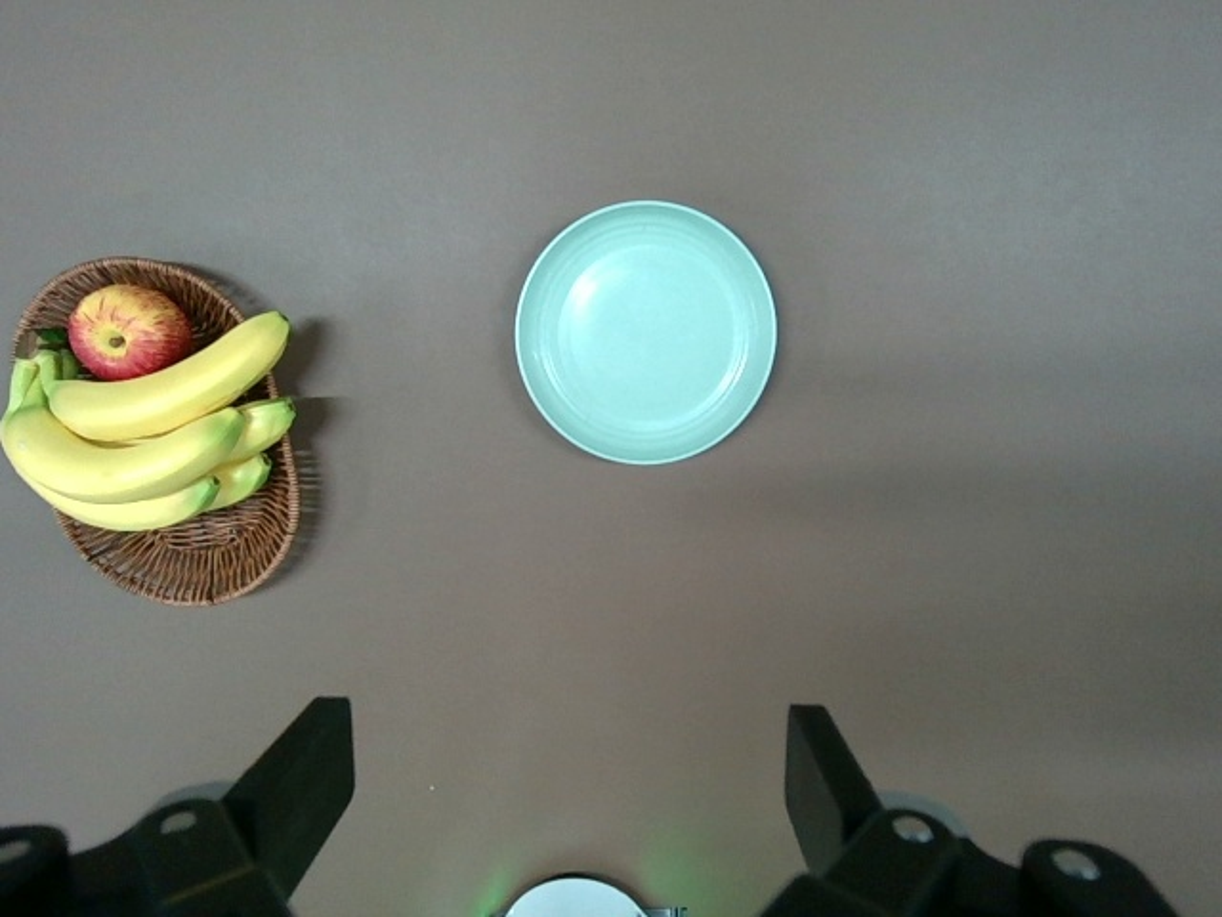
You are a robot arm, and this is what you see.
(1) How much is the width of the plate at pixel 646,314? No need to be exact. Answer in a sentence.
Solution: The breadth of the plate at pixel 646,314 is about 20 cm.
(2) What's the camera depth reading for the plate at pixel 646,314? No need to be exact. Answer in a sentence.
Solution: The distance between the lens and the plate at pixel 646,314 is 58 cm.
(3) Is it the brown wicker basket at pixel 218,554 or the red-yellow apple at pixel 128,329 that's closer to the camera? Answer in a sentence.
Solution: Of the two, the brown wicker basket at pixel 218,554 and the red-yellow apple at pixel 128,329, the one nearest the camera is the red-yellow apple.
